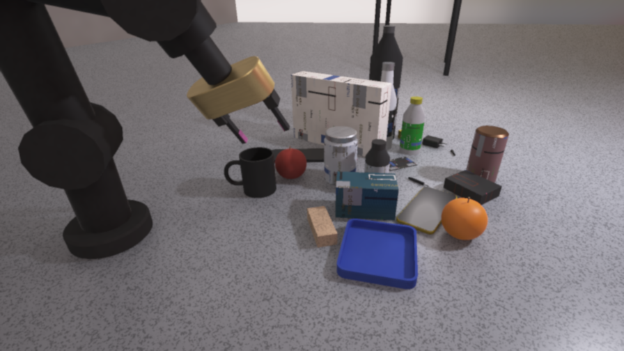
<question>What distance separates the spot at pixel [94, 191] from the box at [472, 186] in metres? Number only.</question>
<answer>0.710</answer>
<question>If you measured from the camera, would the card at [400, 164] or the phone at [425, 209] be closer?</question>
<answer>phone</answer>
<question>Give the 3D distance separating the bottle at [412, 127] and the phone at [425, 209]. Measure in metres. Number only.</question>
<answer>0.281</answer>
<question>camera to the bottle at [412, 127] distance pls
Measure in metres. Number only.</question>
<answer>0.858</answer>
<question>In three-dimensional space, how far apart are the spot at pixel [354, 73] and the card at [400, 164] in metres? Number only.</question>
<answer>1.098</answer>
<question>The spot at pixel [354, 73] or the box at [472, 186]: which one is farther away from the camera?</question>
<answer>spot at pixel [354, 73]</answer>
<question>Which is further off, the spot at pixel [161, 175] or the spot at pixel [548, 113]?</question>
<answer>spot at pixel [548, 113]</answer>
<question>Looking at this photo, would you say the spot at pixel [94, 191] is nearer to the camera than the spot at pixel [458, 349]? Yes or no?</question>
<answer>no</answer>
